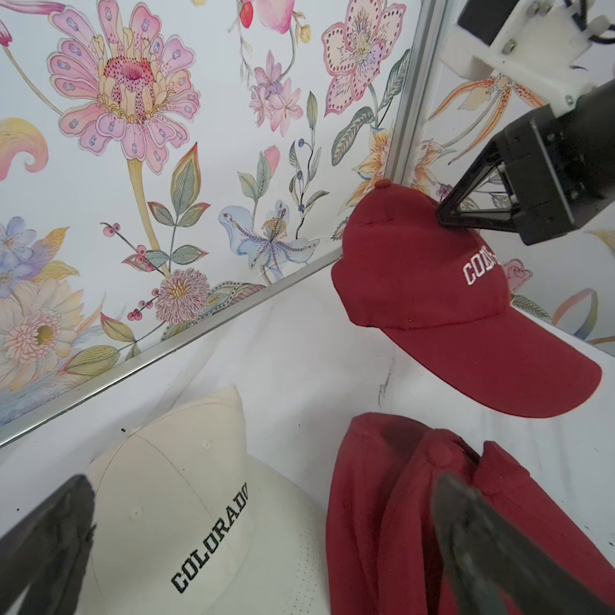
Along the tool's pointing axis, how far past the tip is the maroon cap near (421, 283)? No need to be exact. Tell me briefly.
Approx. 18 cm.

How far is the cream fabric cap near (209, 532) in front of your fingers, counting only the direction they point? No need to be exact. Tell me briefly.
About 9 cm.

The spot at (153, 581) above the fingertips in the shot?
No.

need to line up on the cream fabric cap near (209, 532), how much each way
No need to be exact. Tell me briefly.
You'd go 4 cm left and 17 cm down.

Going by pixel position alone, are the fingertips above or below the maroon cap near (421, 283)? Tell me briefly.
In the 2D image, the fingertips are below the maroon cap near (421, 283).

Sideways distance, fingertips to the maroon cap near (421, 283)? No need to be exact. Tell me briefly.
12 cm right, approximately.

